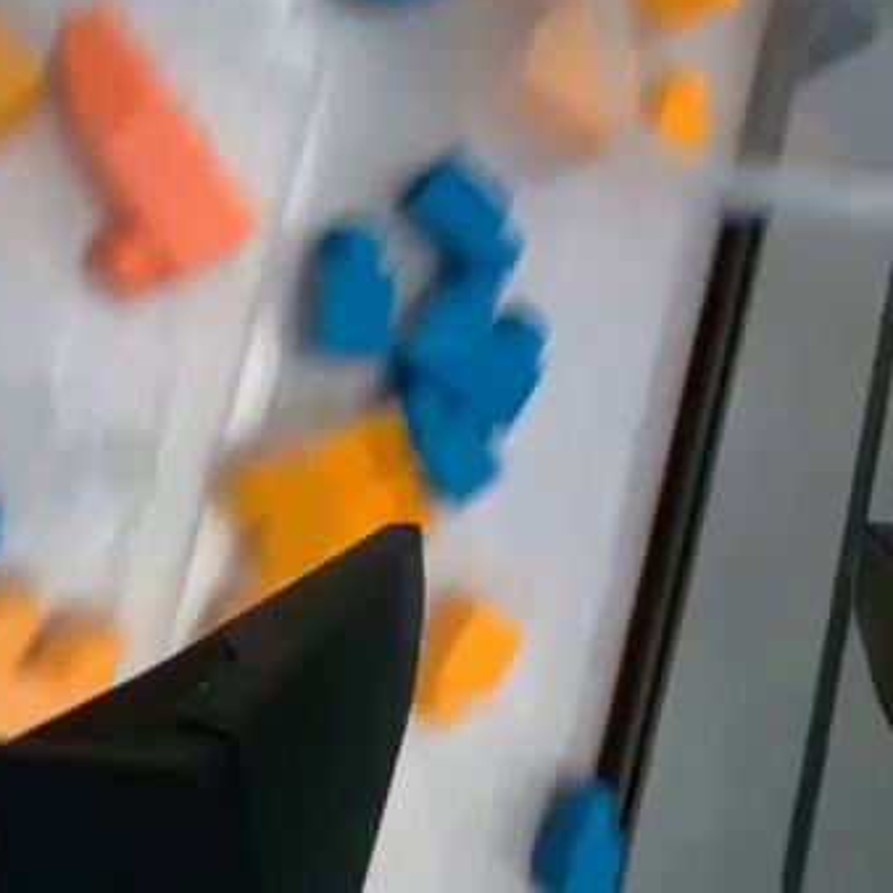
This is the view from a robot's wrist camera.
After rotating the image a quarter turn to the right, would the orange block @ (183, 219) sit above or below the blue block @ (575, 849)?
Above
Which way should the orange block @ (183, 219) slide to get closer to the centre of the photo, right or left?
Right
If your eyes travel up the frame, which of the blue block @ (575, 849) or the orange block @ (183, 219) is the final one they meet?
The orange block
